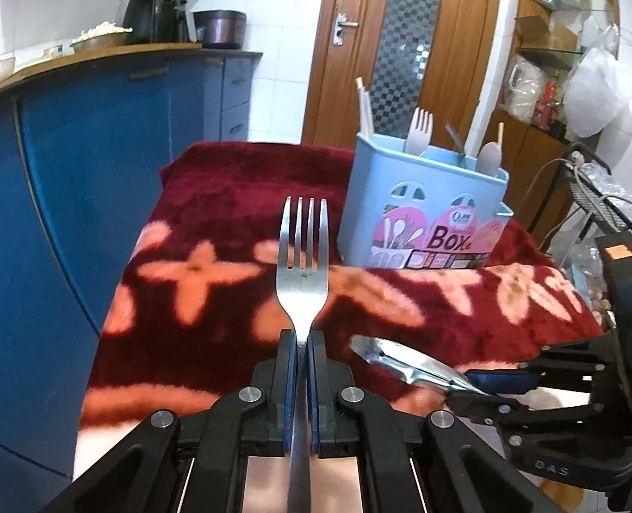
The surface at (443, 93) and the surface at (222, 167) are 1319 millimetres apart.
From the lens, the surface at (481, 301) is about 250 millimetres away.
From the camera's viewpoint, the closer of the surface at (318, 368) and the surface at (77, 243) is the surface at (318, 368).
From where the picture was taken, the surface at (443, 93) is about 1180 millimetres away.
